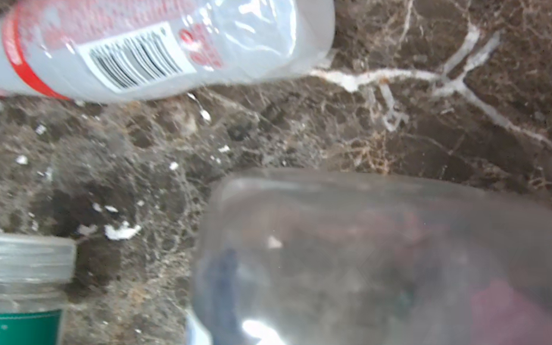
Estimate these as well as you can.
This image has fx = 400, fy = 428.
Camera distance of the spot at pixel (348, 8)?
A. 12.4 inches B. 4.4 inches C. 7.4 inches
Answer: C. 7.4 inches
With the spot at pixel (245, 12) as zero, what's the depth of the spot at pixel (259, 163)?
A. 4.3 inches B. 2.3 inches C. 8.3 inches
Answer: B. 2.3 inches
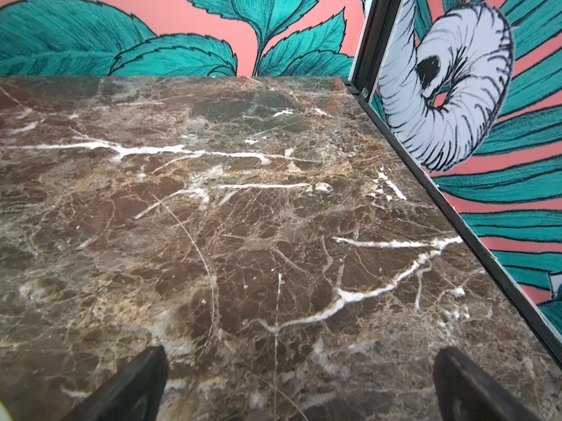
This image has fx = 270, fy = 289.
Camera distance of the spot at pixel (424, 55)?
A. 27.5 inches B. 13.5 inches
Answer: B. 13.5 inches
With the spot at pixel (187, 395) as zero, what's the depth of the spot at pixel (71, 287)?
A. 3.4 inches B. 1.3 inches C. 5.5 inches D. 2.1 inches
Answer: B. 1.3 inches
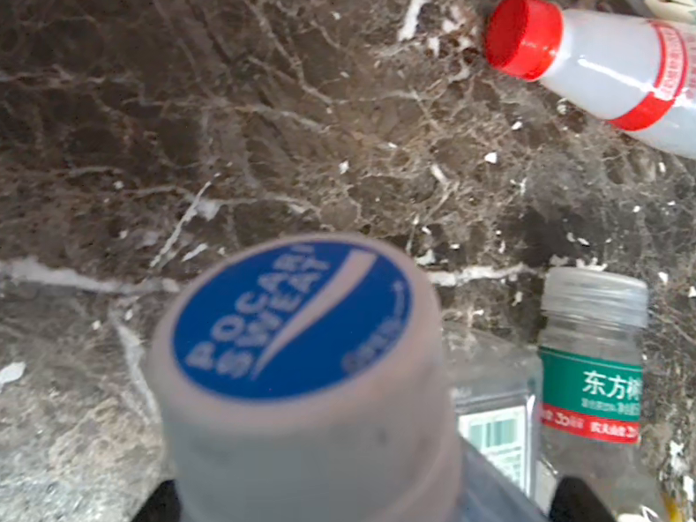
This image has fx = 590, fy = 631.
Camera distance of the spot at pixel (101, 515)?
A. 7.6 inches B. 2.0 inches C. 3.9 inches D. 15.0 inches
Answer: A. 7.6 inches
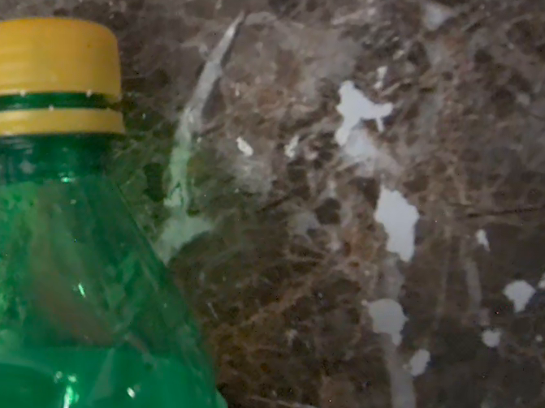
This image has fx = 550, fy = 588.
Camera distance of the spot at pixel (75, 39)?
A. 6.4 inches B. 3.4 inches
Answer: B. 3.4 inches
